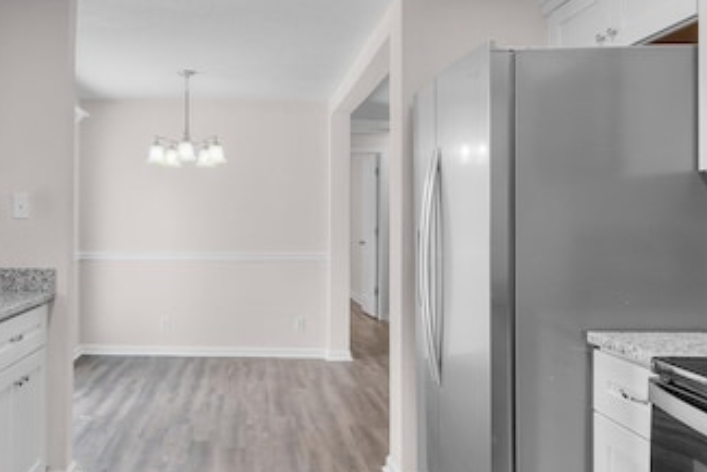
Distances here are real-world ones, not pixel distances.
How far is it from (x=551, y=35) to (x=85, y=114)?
159 inches

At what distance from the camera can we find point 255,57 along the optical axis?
445 centimetres

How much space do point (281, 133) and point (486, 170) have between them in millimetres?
4170

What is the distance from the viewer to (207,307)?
19.7 feet

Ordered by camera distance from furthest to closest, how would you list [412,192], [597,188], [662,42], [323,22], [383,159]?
[383,159] → [323,22] → [412,192] → [662,42] → [597,188]

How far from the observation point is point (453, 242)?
2.45 metres

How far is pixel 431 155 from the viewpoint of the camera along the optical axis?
2695 mm

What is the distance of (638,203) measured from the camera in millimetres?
2181

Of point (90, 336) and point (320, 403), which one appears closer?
point (320, 403)

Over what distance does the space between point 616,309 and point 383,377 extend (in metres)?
3.48

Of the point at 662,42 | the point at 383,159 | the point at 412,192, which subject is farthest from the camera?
the point at 383,159

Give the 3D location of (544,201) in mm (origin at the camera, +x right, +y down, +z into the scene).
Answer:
(570, -108, 2165)

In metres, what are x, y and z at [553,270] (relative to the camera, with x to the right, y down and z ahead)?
(0.60, 0.11, 2.16)

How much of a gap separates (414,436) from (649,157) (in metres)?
1.64

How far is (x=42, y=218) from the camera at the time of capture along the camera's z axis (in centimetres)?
293

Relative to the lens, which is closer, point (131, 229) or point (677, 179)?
point (677, 179)

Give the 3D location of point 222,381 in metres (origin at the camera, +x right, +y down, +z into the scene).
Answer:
(-1.04, 1.14, 5.09)

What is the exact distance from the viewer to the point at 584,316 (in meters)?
2.17

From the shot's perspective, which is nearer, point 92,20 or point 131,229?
point 92,20

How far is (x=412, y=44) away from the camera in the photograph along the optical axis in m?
3.20

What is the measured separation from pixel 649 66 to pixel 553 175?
438 millimetres

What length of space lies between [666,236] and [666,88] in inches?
17.8

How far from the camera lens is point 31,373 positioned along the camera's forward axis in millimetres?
2667
